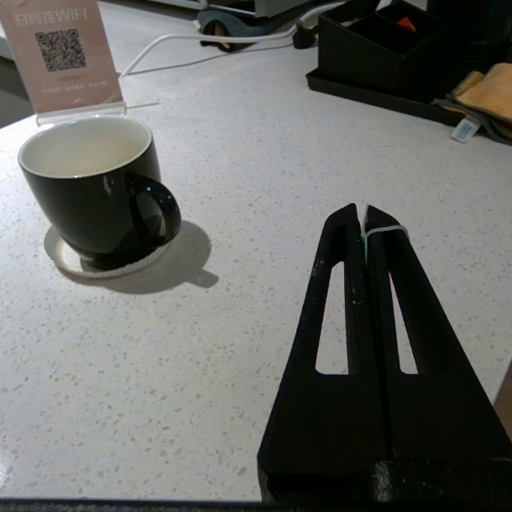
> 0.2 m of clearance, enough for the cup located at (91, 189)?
Yes
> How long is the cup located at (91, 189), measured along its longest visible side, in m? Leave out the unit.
0.123
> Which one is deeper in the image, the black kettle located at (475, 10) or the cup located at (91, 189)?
black kettle
